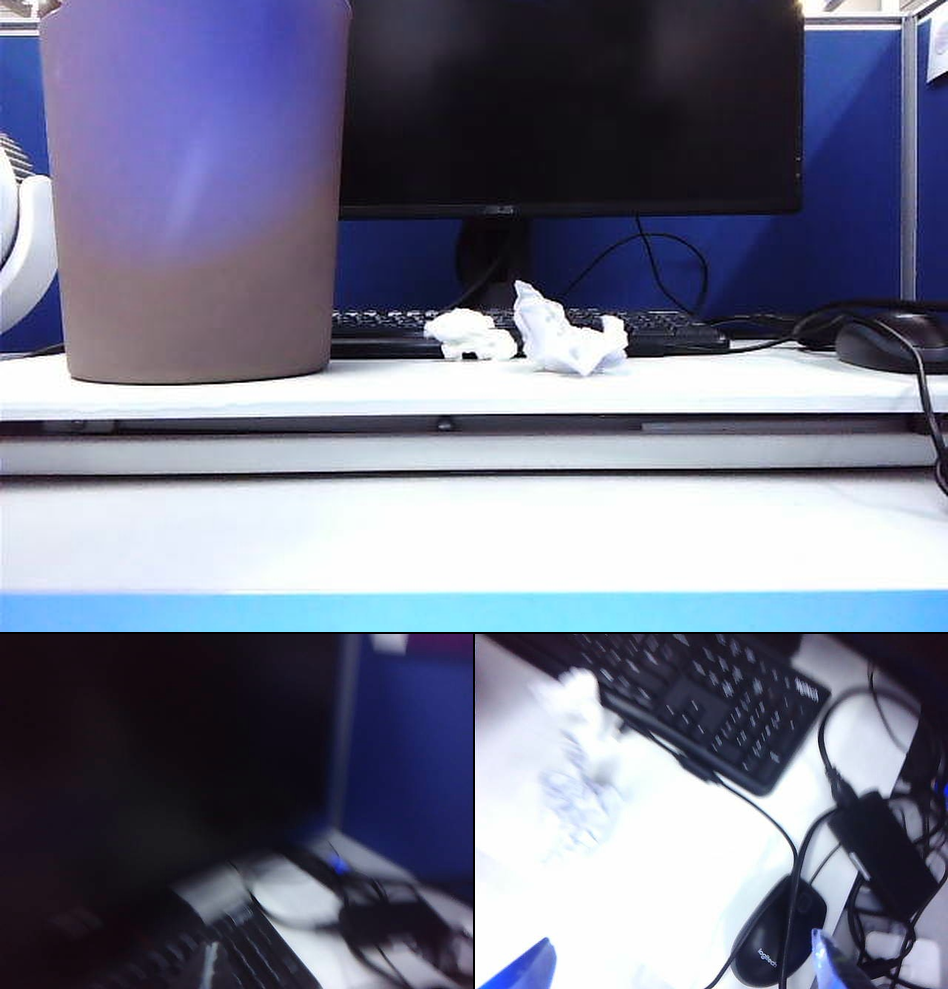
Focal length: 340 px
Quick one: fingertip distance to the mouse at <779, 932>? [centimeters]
From the fingertips, the distance to the mouse at <779, 932> comes to 22.5 centimetres.
